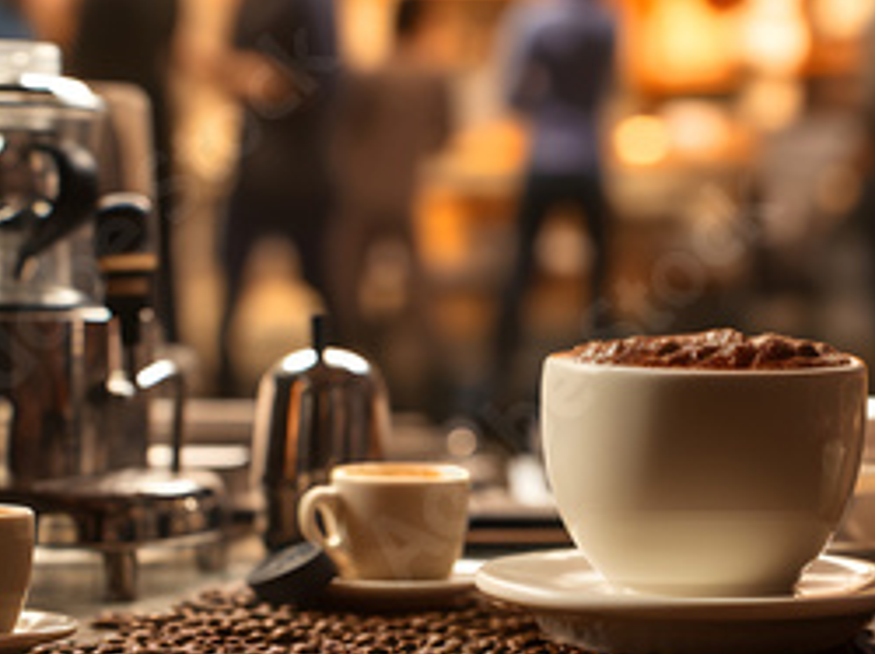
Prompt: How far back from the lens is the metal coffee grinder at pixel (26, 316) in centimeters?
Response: Approximately 155 centimeters.

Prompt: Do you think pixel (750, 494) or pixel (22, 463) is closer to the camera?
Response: Pixel (750, 494).

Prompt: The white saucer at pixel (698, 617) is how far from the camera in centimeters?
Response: Approximately 125 centimeters.

